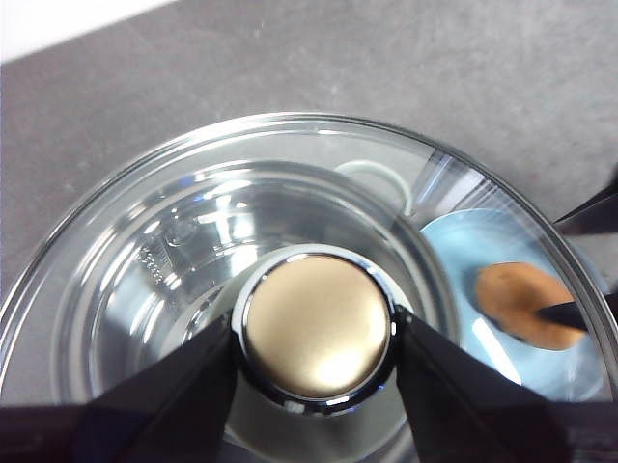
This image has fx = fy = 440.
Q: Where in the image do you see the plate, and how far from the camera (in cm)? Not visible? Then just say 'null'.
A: (454,242), 45.9 centimetres
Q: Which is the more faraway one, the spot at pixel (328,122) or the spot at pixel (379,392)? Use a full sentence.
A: Measured from the camera, the farther of the spot at pixel (328,122) and the spot at pixel (379,392) is the spot at pixel (328,122).
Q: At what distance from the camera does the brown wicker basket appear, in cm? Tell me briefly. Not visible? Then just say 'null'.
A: null
